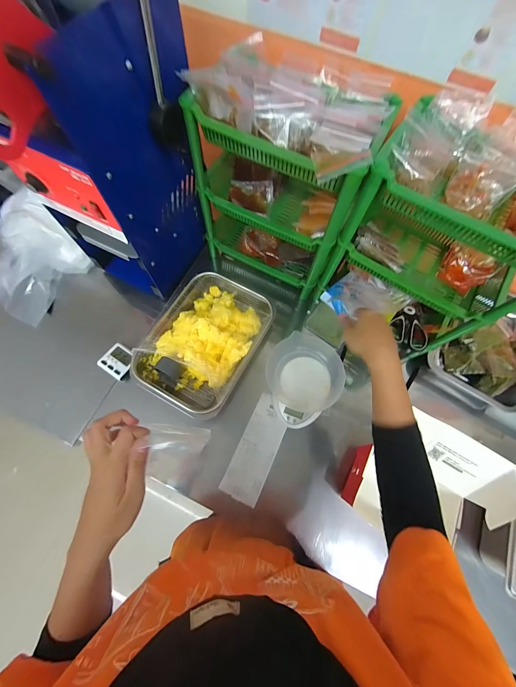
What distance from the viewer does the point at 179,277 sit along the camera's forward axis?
651 mm

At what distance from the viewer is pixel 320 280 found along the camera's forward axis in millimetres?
597

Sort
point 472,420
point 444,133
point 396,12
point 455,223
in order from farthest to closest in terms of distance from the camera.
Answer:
1. point 472,420
2. point 396,12
3. point 444,133
4. point 455,223

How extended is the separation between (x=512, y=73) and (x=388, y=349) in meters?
0.460

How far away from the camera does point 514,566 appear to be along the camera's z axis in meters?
0.410

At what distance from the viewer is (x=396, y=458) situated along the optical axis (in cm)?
34.9

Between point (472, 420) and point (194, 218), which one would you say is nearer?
point (194, 218)

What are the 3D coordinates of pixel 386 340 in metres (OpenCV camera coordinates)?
(0.179, -0.005, 0.357)

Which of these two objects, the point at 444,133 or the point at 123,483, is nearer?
the point at 123,483

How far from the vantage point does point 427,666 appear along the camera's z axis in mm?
184

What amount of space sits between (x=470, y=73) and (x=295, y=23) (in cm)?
29.7

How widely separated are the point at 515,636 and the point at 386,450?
0.467 m

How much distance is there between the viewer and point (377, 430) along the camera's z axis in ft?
1.211

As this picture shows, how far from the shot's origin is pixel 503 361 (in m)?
0.574

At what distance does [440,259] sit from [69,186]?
2.206 ft

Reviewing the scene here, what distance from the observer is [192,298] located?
61.1cm

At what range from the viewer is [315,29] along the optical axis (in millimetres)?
434

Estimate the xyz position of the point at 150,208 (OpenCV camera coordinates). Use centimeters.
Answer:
(-19.3, -24.1, 46.1)

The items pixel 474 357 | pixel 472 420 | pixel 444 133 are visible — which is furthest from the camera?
pixel 472 420

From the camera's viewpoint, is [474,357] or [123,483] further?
[474,357]

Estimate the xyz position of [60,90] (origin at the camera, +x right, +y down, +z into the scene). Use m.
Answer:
(-0.202, -0.260, 0.263)

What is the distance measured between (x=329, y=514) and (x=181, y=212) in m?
0.684

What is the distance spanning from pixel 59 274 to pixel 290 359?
62.7cm
